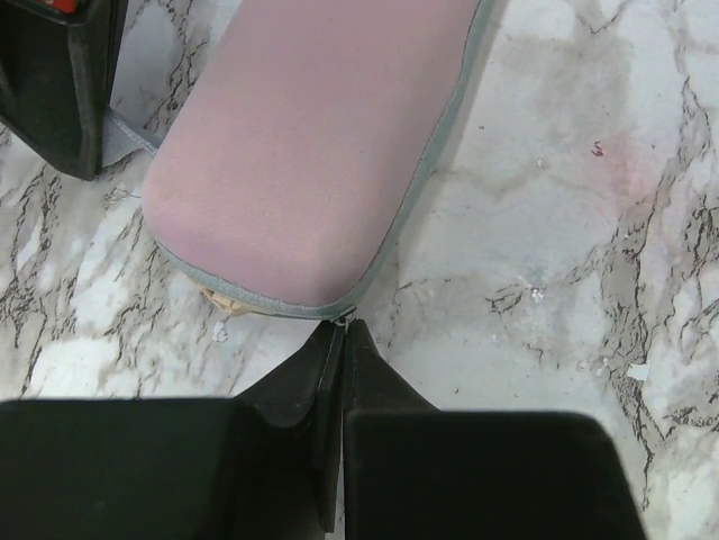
what depth is the umbrella at (303, 146) at
(1) 7.2 centimeters
(2) 11.3 centimeters
Answer: 2
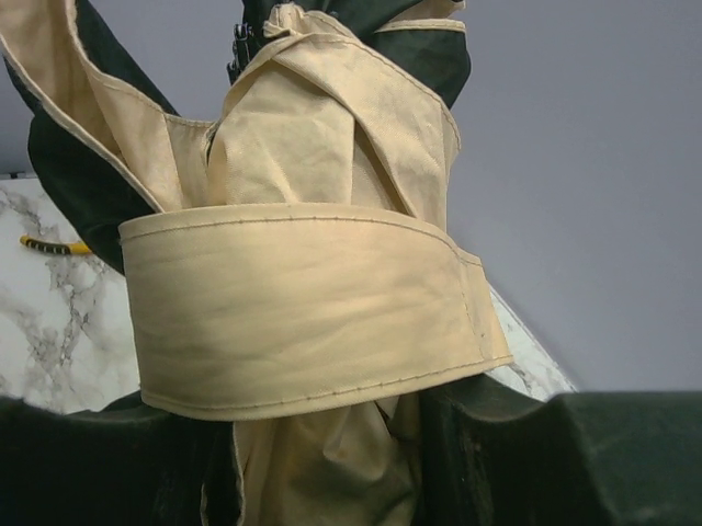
what depth is the strapped fabric at (308, 308) at
(1) 8.3 centimeters
(2) 11.8 centimeters
(3) 16.8 centimeters
(4) 5.8 centimeters
Answer: 1
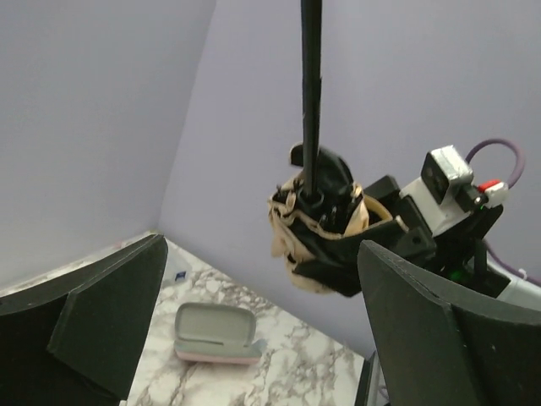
what depth is point (392, 149) at
(1) 32.4 centimeters
(2) 49.3 centimeters
(3) 114.2 centimeters
(4) 75.0 centimeters
Answer: 4
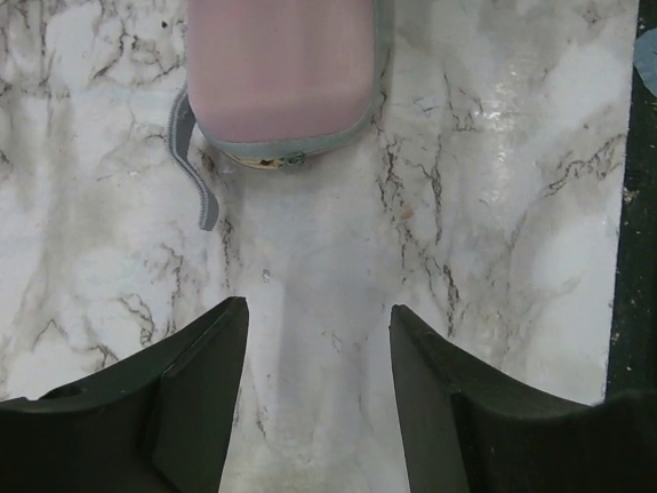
what depth is the loose strap at (191, 169) at
(1) 14.6 centimeters
(2) 20.7 centimeters
(3) 10.2 centimeters
Answer: 2
